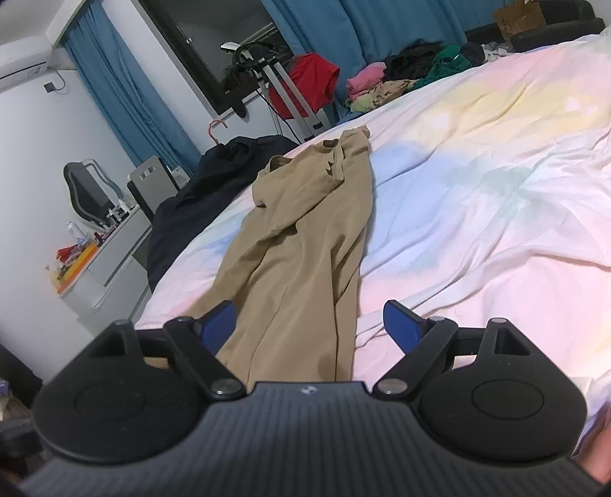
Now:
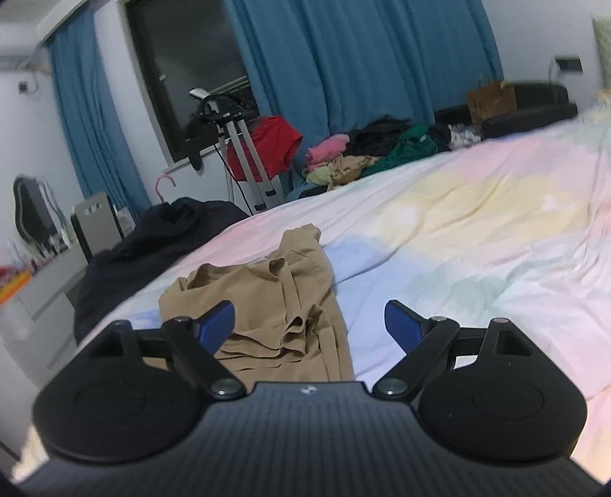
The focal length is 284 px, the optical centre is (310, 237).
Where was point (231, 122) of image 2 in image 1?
[268, 66]
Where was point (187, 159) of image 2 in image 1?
[231, 109]
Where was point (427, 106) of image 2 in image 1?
[457, 27]
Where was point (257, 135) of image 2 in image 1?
[296, 74]
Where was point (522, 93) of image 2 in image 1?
[549, 9]
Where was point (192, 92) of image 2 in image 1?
[223, 46]
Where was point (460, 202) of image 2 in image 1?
[489, 106]
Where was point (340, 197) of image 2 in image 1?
[381, 115]
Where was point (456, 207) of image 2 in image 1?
[486, 111]
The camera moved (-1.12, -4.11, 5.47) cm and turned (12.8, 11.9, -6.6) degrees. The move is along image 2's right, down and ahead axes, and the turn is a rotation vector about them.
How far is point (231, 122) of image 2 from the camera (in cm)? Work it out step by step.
In image 1: (268, 66)
Lens distortion: too large to triangulate
Depth ≈ 107.0 cm
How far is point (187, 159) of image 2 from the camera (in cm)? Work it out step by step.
In image 1: (231, 109)
Lens distortion: too large to triangulate
Depth ≈ 168.8 cm
